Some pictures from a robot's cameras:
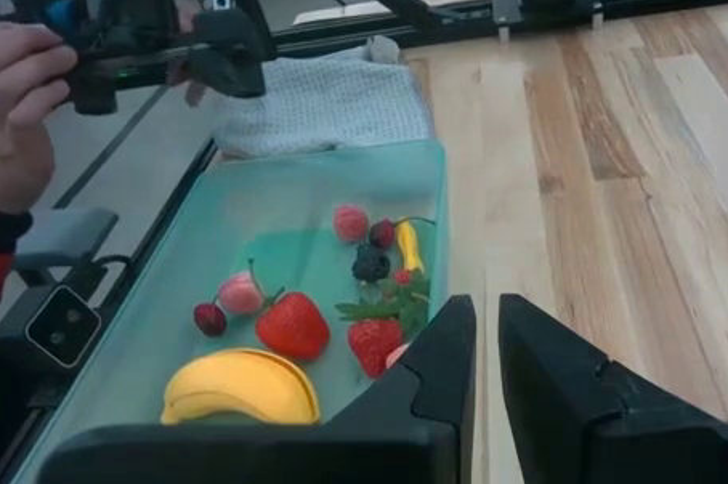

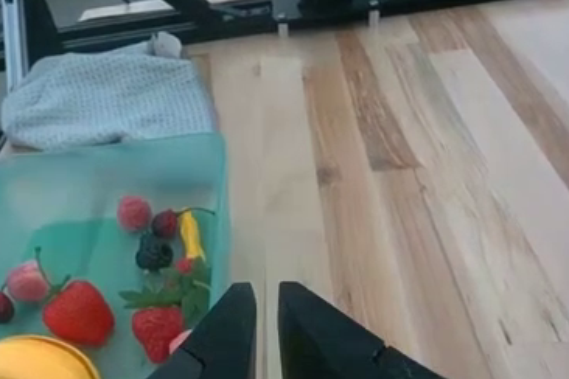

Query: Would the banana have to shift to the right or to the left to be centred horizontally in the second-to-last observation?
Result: Right.
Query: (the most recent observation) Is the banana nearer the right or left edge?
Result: Left.
